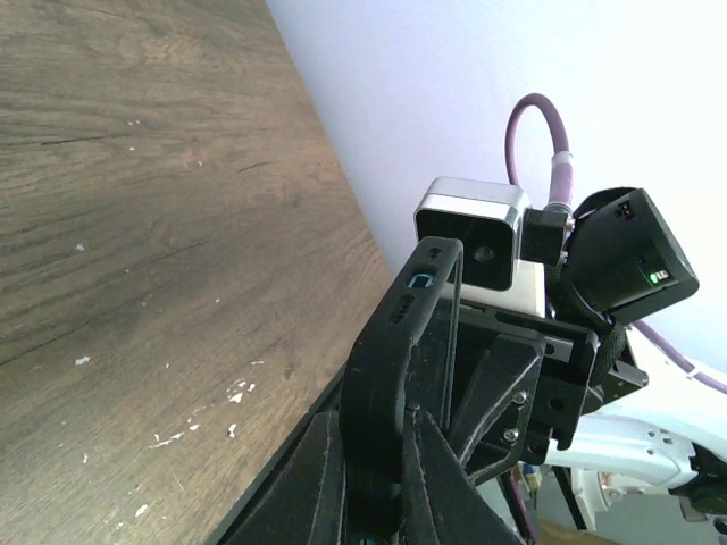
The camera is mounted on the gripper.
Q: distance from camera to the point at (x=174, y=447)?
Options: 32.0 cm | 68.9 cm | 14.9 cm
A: 32.0 cm
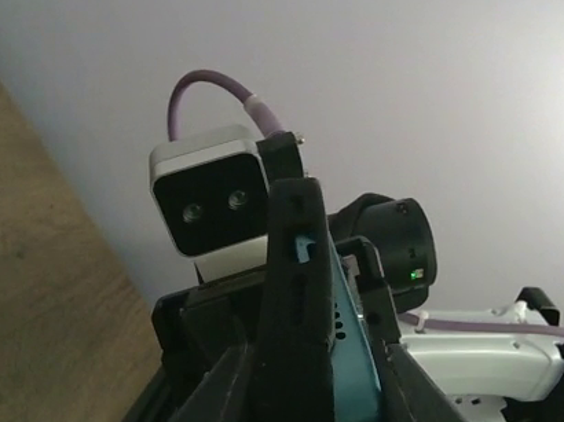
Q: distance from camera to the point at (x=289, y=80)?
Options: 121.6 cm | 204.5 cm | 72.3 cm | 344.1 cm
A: 72.3 cm
